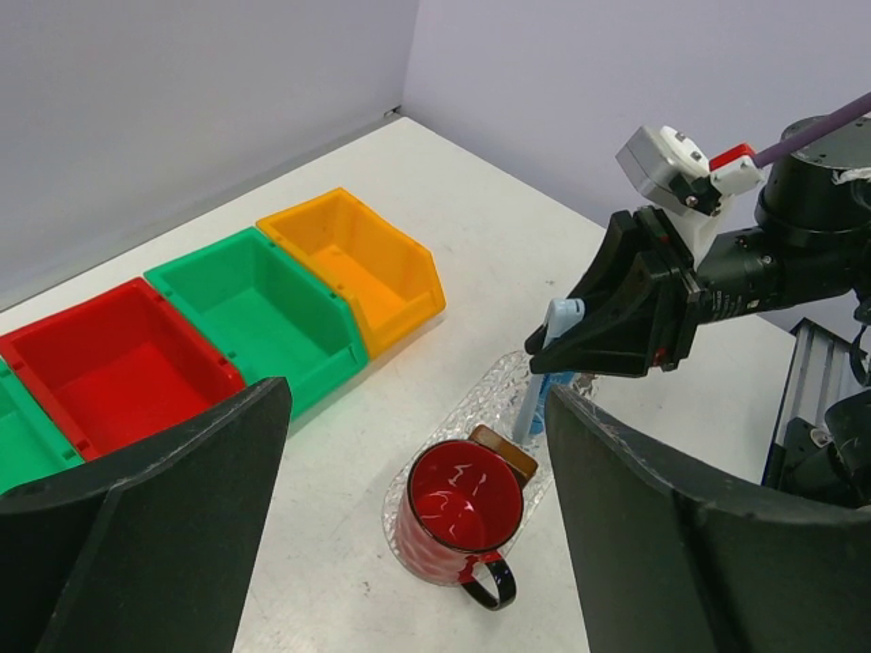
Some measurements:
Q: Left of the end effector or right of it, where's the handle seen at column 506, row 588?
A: right
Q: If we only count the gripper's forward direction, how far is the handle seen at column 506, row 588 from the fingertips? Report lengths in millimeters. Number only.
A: 14
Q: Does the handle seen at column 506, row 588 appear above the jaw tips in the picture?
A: no
